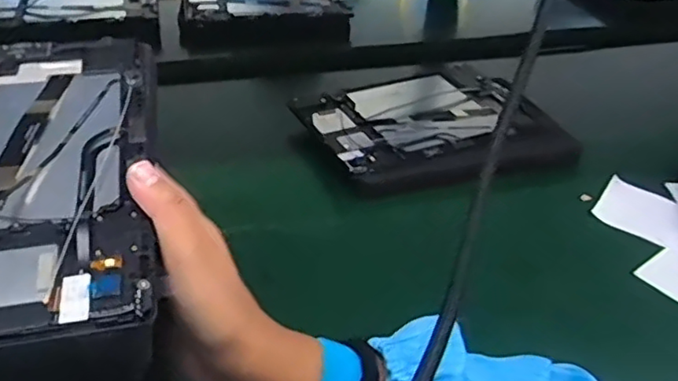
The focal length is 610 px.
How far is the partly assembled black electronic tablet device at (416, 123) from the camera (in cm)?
63.1
